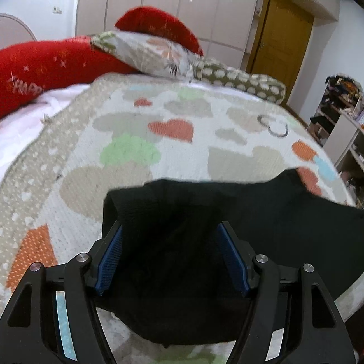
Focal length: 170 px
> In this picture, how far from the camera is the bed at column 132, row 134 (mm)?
It's roughly 295 millimetres from the lens.
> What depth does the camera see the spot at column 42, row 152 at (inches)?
8.6 inches, roughly.
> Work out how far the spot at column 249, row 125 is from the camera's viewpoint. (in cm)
Roughly 40.9 centimetres from the viewpoint.
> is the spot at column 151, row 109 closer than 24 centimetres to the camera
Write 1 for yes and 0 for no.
0
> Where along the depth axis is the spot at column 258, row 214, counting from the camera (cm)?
Roughly 18.1 centimetres from the viewpoint.
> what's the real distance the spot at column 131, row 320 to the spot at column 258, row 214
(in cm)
It's about 16.6 centimetres.
